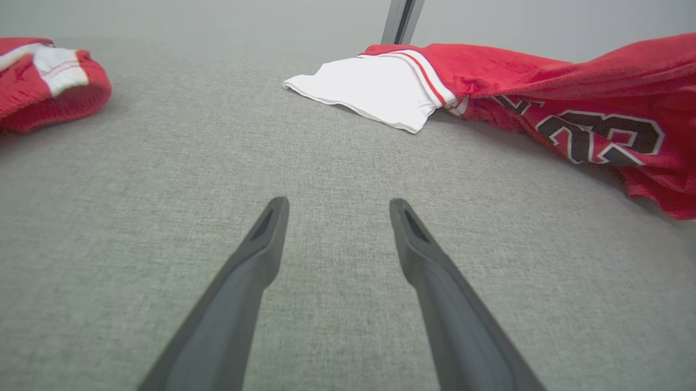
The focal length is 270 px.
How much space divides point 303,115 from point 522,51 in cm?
63.5

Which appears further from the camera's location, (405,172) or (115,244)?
(405,172)

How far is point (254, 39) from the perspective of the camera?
1.898ft

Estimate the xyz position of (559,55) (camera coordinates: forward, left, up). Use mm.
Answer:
(611, -497, 308)

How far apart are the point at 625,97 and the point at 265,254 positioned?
0.28 metres

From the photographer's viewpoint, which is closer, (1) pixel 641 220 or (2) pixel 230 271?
(2) pixel 230 271

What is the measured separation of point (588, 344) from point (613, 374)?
0.02 m

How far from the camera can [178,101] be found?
0.703ft

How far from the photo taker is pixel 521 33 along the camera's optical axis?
22.95 inches

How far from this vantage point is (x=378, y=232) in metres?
0.15

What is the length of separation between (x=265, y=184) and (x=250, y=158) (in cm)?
2.6

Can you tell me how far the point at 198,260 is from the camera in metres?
0.13

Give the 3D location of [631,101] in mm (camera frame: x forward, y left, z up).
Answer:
(195, -218, 65)

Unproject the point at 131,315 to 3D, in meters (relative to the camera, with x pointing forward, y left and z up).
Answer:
(0.107, 0.090, -0.054)

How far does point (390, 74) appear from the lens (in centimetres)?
25.5

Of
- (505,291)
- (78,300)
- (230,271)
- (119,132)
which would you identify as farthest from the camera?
(119,132)

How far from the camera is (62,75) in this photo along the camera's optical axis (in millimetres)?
155

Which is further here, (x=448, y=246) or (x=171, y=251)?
(x=448, y=246)

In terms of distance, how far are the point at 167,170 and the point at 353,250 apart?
12.3cm

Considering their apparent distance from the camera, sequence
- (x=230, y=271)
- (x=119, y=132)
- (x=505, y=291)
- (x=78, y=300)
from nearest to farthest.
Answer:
1. (x=230, y=271)
2. (x=78, y=300)
3. (x=505, y=291)
4. (x=119, y=132)

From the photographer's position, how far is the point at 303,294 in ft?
0.41

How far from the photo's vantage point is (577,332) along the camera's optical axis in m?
0.13

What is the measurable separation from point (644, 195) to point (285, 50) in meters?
0.63
